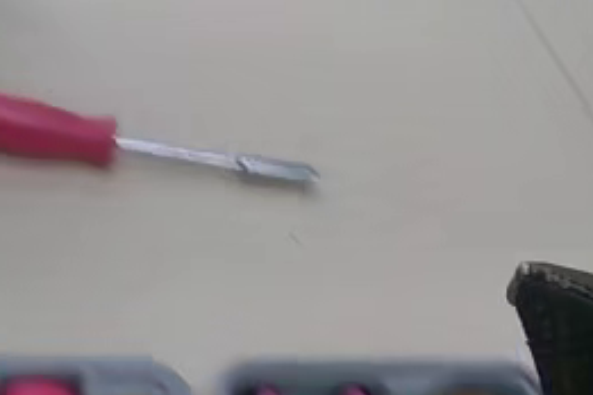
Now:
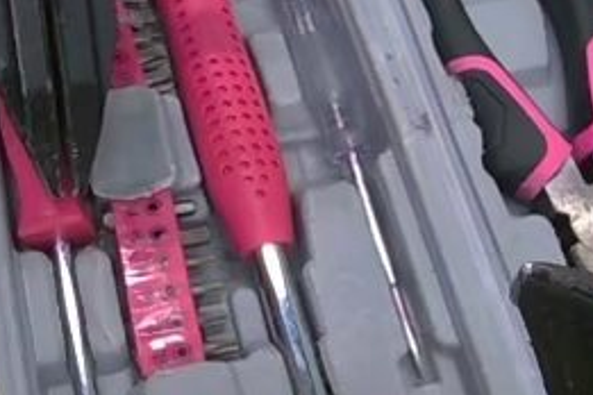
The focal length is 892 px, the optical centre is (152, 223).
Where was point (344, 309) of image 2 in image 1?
out of view
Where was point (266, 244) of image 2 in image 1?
out of view
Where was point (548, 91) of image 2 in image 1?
out of view
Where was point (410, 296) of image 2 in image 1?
out of view
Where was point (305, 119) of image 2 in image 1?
out of view
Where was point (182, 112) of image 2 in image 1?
out of view
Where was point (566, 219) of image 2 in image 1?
out of view
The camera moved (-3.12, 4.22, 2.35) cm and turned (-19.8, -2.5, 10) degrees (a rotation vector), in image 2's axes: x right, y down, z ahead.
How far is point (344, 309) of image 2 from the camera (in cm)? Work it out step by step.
Same point in image 1: out of view, so can't triangulate
Depth ≈ 22.0 cm
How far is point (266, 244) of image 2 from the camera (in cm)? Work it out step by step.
Same point in image 1: out of view, so can't triangulate
Depth ≈ 22.5 cm
